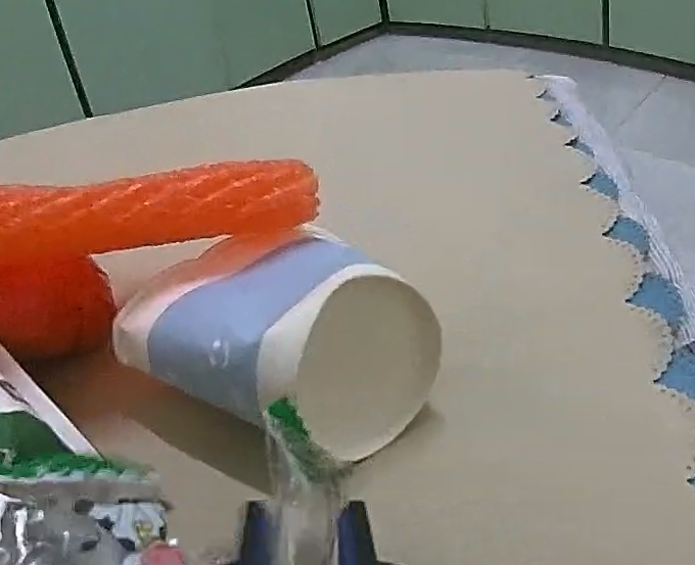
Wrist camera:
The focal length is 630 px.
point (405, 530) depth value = 0.145 m
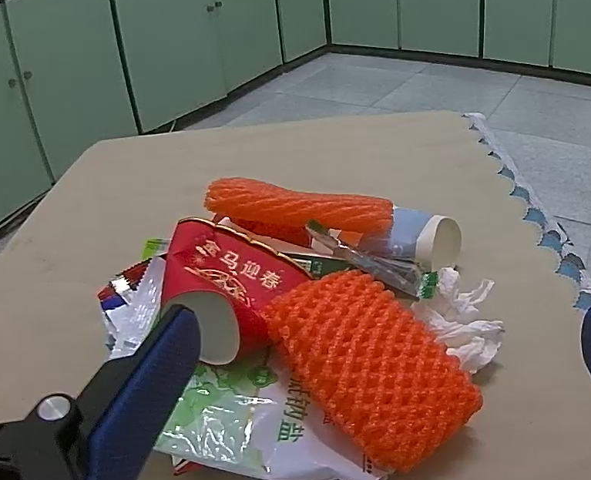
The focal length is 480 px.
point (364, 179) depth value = 0.476 m
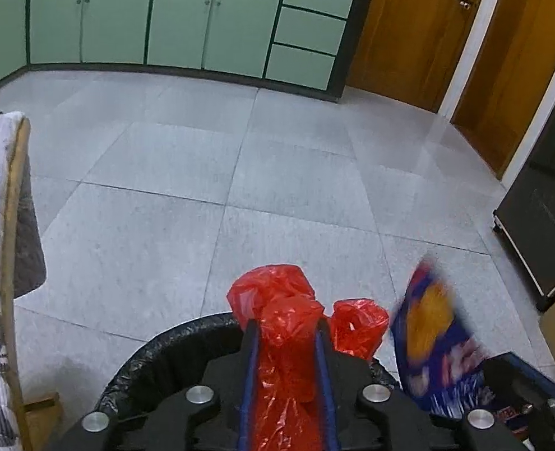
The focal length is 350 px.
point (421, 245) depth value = 1.084 m
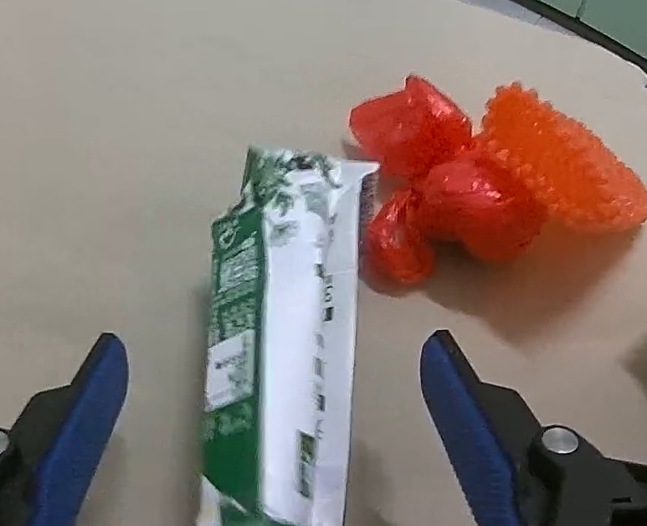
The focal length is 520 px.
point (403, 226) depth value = 0.188 m
